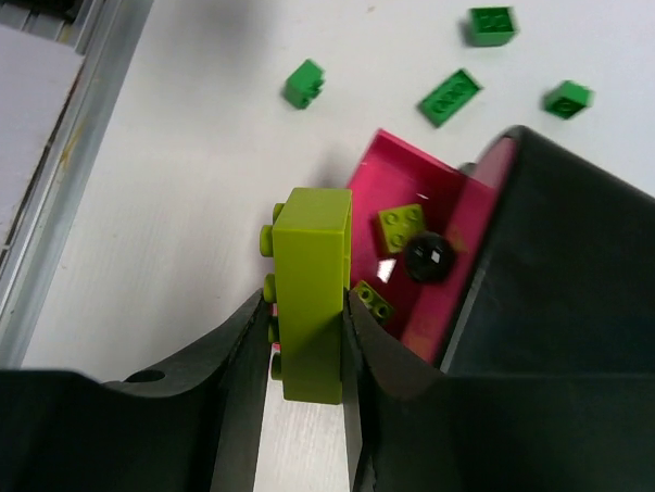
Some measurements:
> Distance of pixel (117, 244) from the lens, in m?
0.359 m
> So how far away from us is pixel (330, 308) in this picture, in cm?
13.1 cm
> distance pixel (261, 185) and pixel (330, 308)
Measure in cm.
27.7 cm
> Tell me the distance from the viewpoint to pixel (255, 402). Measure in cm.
10.6 cm
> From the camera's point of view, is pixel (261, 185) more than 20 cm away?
Yes
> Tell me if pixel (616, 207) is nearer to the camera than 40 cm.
Yes
